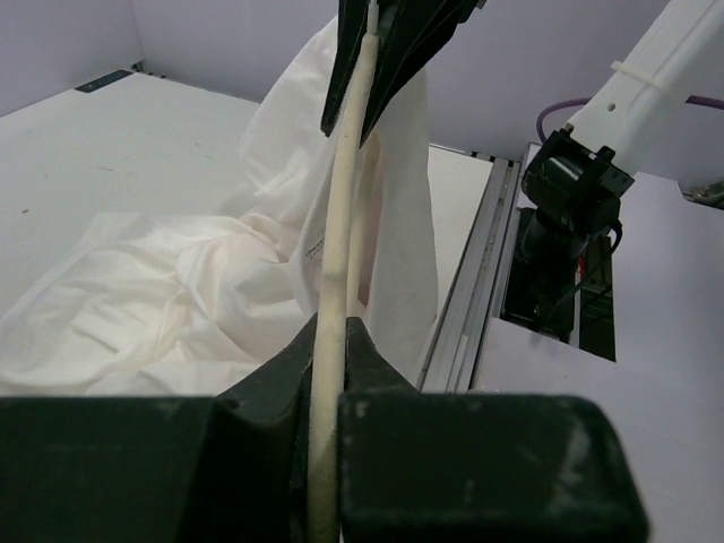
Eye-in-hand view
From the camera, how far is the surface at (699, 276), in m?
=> I'd estimate 0.52 metres.
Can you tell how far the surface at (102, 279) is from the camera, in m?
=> Maybe 0.42 metres.
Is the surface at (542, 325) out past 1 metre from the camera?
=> No
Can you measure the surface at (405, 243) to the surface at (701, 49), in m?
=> ~0.30 metres
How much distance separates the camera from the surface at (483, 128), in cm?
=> 72 centimetres.
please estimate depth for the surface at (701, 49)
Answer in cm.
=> It's roughly 34 centimetres from the lens.
